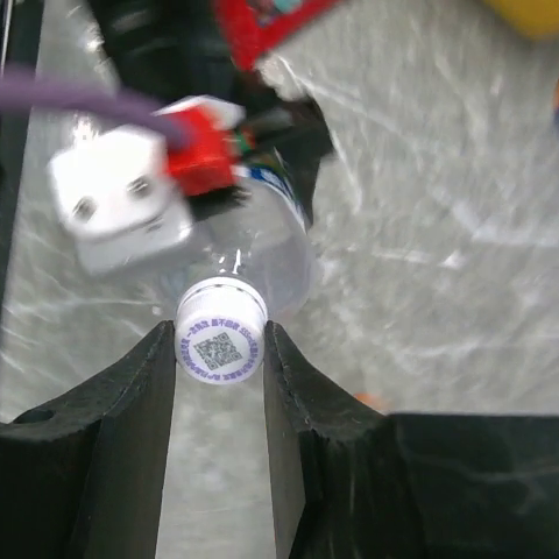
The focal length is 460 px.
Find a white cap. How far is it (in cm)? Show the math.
Pixel: (223, 313)
Edges: (176, 330), (262, 330)
Size in pixels = 262 - 176 = 86 px
Real size ~ 2.7 cm
Distance from the camera = focal length * real size / size in pixels = 460 * 2.7 / 86 = 14.4 cm
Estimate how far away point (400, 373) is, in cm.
45.8
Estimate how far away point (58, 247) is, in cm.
41.1
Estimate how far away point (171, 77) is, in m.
0.190
